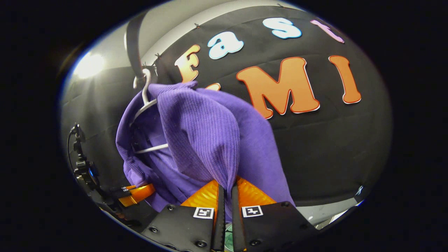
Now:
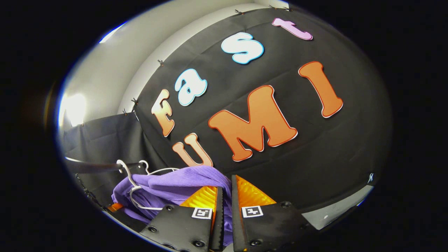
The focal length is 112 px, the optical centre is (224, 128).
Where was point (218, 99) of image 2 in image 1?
[251, 58]
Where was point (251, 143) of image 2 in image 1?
[274, 103]
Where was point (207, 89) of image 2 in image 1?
[242, 49]
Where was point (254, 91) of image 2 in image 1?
[288, 59]
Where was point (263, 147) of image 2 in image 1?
[285, 110]
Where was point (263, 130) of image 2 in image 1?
[289, 93]
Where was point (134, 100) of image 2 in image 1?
[158, 55]
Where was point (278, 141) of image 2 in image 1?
[300, 109]
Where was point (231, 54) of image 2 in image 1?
[271, 29]
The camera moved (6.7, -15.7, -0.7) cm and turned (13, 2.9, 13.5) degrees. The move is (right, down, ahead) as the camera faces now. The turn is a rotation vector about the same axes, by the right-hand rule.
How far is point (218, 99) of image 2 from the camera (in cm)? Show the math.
Same point in image 1: (251, 58)
Lens distortion: too large to triangulate
Depth ~ 57.8 cm
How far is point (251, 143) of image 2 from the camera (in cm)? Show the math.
Same point in image 1: (274, 103)
Lens distortion: too large to triangulate
Depth ~ 55.4 cm
